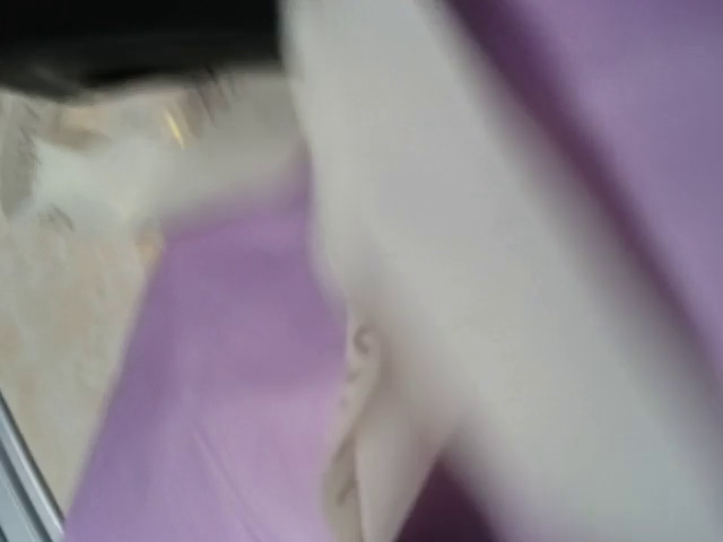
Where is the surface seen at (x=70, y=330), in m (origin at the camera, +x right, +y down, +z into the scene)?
(-0.113, 0.023, 0.214)

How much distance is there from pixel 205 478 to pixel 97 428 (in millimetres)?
46

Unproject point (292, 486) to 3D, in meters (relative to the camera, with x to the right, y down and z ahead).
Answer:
(-0.018, 0.062, 0.160)

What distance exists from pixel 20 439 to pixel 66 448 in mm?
33

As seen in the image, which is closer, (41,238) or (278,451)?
(278,451)

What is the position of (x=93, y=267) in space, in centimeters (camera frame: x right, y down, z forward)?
(-10.2, -0.2, 21.2)

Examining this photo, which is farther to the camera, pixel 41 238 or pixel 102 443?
pixel 41 238

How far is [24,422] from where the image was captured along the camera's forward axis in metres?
0.222

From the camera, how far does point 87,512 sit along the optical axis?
17.3 centimetres

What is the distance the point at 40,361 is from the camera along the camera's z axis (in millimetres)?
221

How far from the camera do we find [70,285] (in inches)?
8.53

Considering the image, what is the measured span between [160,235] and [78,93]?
80 millimetres

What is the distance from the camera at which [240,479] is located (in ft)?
0.546

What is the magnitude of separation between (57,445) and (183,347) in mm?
87

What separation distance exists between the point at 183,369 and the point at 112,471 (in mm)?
44

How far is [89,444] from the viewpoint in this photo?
203mm

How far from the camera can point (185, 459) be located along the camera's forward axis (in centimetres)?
17.1

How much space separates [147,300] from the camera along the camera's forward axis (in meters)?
0.188

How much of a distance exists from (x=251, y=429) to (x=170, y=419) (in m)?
0.029

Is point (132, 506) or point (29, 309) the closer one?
point (132, 506)

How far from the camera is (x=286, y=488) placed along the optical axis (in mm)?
161
